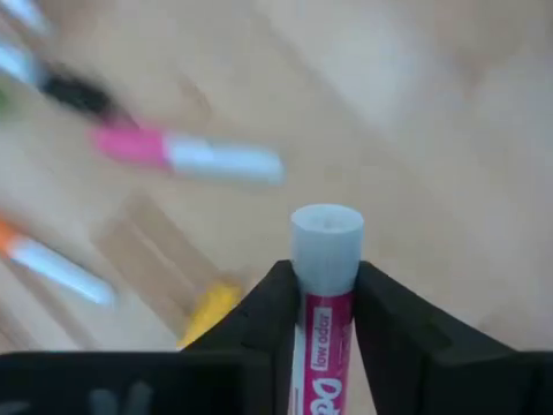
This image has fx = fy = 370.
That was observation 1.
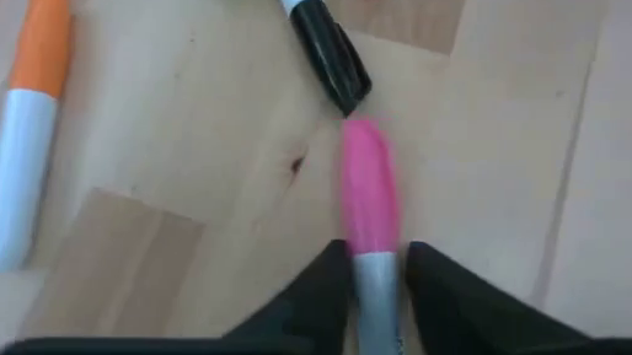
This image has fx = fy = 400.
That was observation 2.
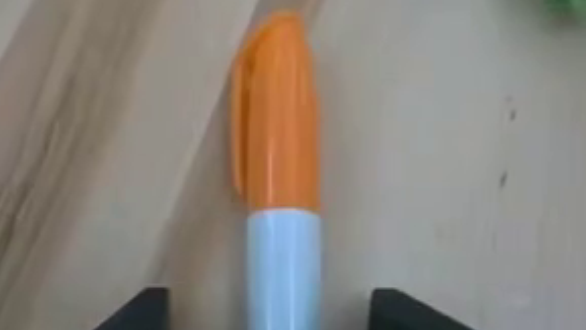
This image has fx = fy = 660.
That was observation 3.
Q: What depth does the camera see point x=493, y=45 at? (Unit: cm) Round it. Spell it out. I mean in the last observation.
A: Twelve centimetres
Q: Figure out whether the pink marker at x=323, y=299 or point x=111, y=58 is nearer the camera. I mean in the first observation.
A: The pink marker at x=323, y=299
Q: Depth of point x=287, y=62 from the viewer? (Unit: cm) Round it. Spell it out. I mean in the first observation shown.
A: Seventeen centimetres
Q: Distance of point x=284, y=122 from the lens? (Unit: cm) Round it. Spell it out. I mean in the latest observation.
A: Ten centimetres
